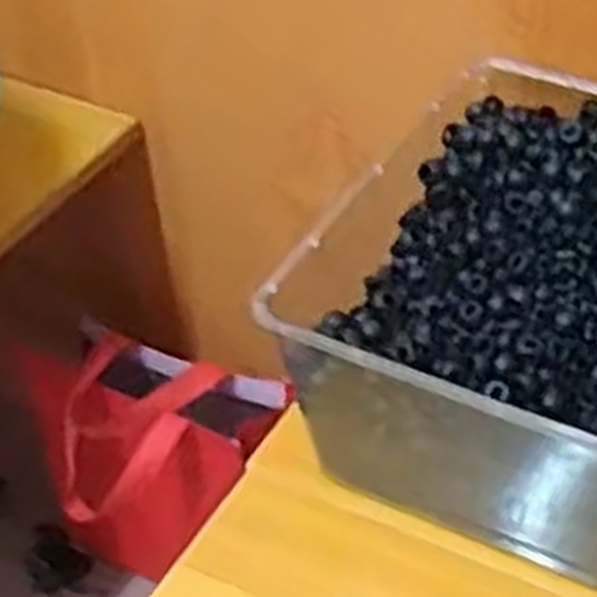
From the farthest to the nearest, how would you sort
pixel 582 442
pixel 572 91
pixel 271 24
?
1. pixel 271 24
2. pixel 572 91
3. pixel 582 442

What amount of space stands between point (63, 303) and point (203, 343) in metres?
0.136

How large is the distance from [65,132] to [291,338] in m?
0.386

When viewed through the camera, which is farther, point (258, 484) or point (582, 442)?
point (258, 484)

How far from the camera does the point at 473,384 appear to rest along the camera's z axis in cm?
67.8

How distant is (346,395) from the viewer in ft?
2.180

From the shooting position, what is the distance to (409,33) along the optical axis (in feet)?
2.888

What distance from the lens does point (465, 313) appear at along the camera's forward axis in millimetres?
712

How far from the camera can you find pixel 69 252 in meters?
1.076

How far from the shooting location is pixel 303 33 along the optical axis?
93.6 centimetres

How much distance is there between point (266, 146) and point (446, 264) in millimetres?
315

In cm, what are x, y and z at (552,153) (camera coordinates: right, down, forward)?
(16.1, -9.2, 74.7)

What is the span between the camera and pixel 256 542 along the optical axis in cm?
69.4

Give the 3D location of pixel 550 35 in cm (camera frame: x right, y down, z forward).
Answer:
(16.7, -17.3, 78.3)

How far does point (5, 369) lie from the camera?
1103 millimetres

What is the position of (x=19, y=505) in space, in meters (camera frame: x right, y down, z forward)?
(-0.273, 0.204, 1.173)

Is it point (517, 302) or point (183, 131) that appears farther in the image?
point (183, 131)

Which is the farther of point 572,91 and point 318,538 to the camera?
point 572,91

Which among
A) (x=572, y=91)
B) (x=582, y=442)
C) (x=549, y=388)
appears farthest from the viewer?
(x=572, y=91)

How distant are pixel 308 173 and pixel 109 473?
31.5cm

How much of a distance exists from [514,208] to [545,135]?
54 millimetres

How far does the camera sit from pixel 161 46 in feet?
3.298

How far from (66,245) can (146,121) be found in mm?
131
